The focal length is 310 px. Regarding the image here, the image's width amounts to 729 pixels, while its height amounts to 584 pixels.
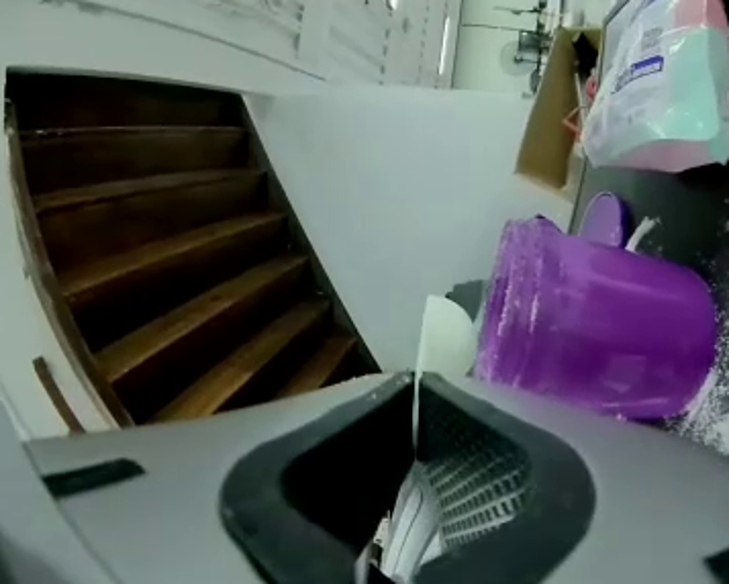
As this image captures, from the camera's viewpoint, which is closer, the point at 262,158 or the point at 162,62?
the point at 162,62

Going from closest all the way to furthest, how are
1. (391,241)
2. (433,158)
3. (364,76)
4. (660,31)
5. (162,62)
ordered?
(660,31)
(162,62)
(433,158)
(391,241)
(364,76)

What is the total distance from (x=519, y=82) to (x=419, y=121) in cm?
398.4

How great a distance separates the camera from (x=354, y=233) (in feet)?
5.499

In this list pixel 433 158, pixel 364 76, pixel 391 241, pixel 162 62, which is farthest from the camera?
pixel 364 76

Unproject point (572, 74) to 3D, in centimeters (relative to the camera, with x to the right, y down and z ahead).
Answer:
(67.5, -70.0, 69.9)

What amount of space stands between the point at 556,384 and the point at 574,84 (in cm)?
106.7

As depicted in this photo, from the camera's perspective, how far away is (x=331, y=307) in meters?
1.851

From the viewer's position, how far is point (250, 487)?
0.057 m

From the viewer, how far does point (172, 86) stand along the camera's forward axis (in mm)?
1219

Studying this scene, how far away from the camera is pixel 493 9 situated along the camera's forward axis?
127.21 inches

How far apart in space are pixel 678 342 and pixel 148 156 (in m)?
1.623

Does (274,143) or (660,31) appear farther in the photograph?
(274,143)

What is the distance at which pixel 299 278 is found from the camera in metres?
1.741

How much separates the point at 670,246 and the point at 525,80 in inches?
207.74

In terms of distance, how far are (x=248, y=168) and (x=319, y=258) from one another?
0.647 metres

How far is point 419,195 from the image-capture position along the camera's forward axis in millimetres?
1502

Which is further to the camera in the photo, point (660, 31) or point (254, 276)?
point (254, 276)

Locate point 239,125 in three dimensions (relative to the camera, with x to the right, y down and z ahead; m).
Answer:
(-0.771, -0.941, 1.624)

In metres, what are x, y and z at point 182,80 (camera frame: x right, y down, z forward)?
(-0.856, -0.881, 1.102)

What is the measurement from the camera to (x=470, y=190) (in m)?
1.414

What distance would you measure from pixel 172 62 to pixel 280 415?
1582mm

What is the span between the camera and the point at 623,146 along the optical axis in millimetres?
175
